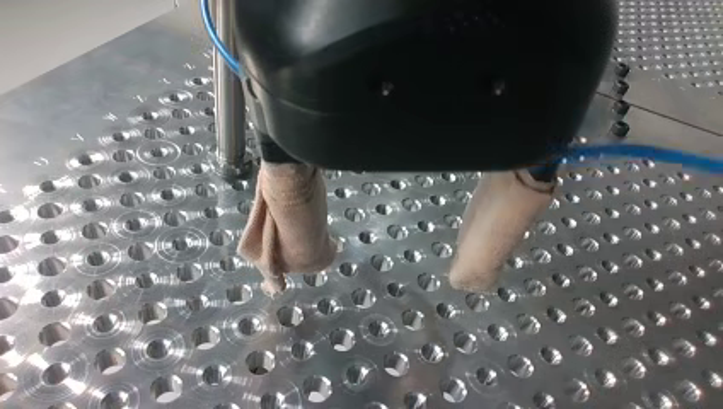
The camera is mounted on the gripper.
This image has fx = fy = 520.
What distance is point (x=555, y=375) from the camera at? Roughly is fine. roughly 18 cm
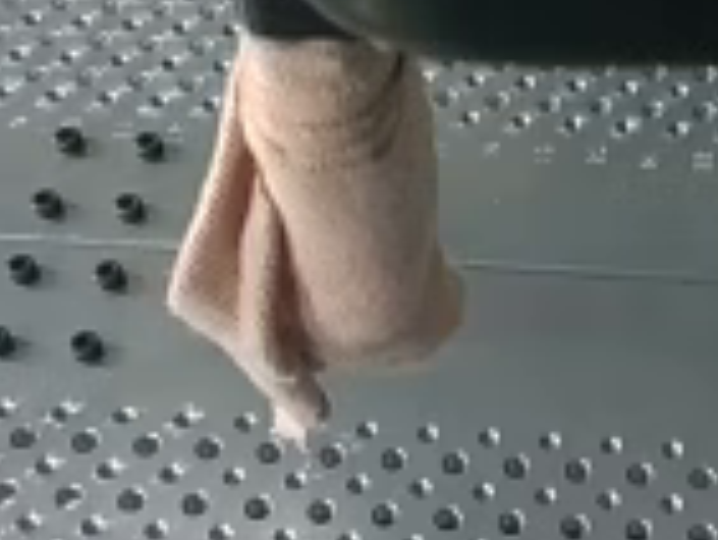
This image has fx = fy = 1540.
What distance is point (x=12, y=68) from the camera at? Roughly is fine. roughly 63 cm
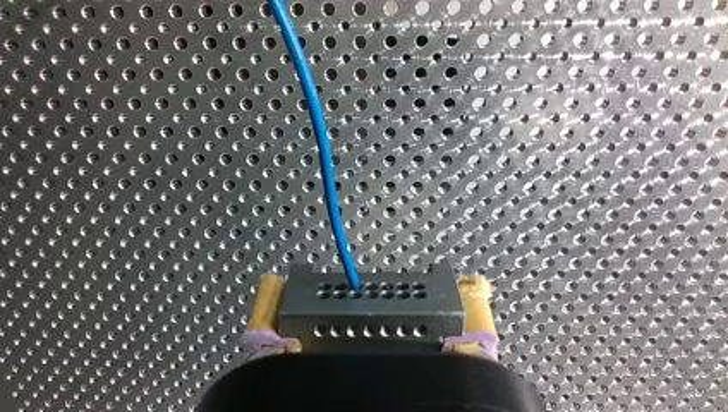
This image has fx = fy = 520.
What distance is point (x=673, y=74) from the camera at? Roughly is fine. roughly 33 cm
